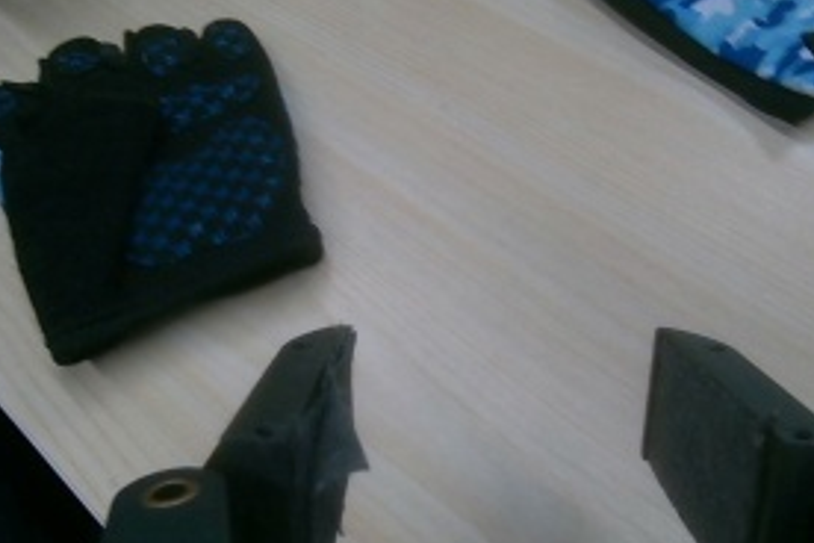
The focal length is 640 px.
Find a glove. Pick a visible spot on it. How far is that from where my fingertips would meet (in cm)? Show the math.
Where the fingertips would meet: at (491, 367), depth ≈ 11.2 cm
Glove: at (145, 143), depth ≈ 18.0 cm
Forward = object depth - fingertip depth = 18.0 - 11.2 = 6.8 cm
Right of the fingertips ≈ -9.2 cm
Down from the fingertips ≈ -5.9 cm
Total distance = √(forward² + right² + down²) = √(6.8² + (-9.2)² + (-5.9)²) = 12.9 cm
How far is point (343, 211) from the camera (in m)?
0.18
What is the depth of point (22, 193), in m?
0.17
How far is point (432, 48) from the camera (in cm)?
21.1
